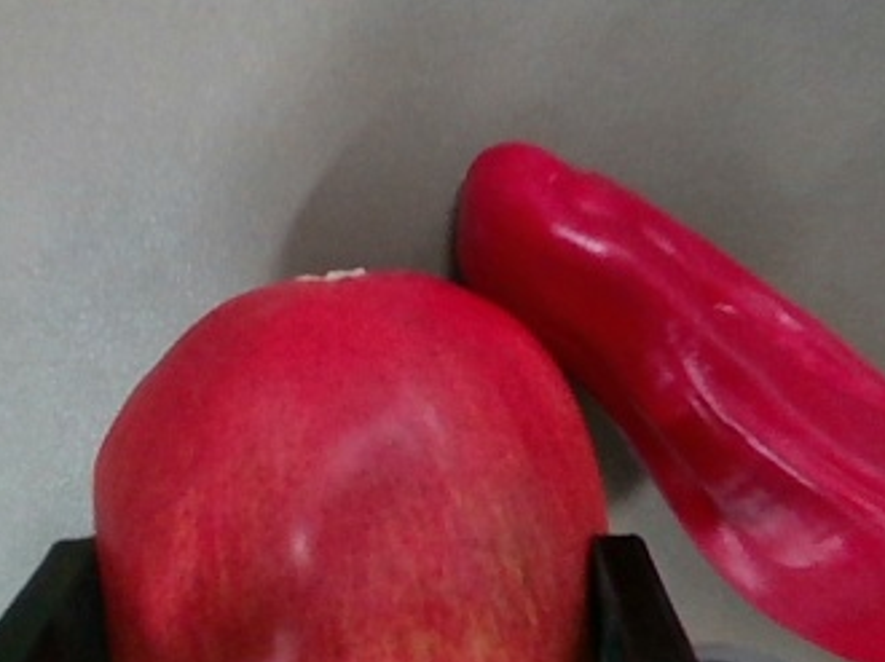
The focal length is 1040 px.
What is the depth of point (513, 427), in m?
0.13
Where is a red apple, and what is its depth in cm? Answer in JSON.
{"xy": [349, 545], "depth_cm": 11.7}
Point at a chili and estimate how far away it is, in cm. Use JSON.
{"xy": [808, 448], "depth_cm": 13.3}
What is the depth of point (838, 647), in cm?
13.9
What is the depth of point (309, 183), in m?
0.18
